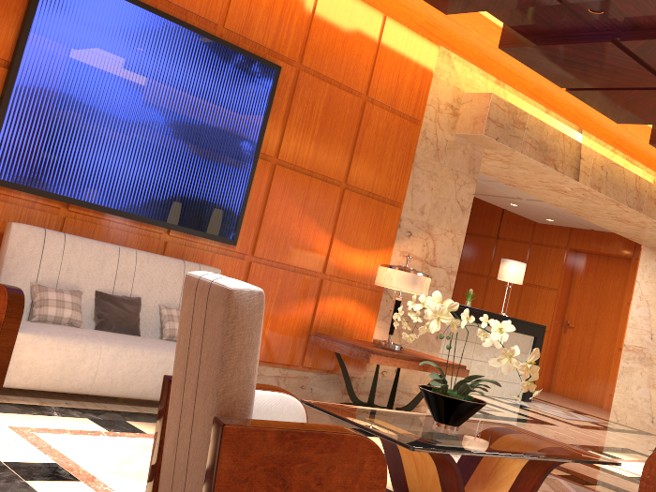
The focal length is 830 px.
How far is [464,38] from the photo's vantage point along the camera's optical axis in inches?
317

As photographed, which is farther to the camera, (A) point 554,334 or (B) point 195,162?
(A) point 554,334

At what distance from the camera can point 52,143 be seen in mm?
5328

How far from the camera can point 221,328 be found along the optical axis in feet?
8.20

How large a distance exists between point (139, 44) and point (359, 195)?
2479 mm

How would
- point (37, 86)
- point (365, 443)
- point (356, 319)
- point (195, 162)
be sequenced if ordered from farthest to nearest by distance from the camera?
point (356, 319) > point (195, 162) > point (37, 86) > point (365, 443)

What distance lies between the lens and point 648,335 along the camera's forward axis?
1269 cm

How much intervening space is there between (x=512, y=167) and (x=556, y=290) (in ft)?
22.6

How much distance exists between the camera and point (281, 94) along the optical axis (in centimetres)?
658

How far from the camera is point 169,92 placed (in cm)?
584

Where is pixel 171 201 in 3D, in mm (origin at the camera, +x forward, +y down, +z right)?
(5981, -325, -1120)

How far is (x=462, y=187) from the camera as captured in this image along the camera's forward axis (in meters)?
8.33

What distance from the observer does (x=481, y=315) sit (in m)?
11.3

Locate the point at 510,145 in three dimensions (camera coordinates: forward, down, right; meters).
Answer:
(8.19, -1.00, 1.82)

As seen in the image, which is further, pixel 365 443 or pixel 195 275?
pixel 195 275

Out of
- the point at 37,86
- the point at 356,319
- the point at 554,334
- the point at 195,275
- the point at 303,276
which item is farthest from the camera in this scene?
the point at 554,334

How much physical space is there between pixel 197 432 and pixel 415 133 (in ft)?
18.0

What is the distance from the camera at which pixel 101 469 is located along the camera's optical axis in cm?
375

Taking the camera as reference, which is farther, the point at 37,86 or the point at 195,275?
the point at 37,86

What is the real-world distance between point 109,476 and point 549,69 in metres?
5.19

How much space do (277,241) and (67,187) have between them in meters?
1.87

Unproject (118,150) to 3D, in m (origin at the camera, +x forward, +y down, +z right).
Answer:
(5.64, -0.65, -1.42)

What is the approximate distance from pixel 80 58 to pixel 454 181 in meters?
4.11
